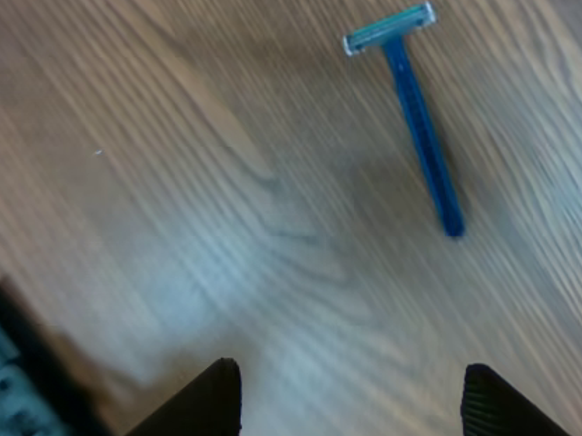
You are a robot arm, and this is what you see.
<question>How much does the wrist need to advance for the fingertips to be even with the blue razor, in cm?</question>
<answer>16.0 cm.</answer>
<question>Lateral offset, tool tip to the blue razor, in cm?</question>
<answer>1.4 cm to the right.</answer>
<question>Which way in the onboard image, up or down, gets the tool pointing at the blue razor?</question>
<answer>Up.</answer>
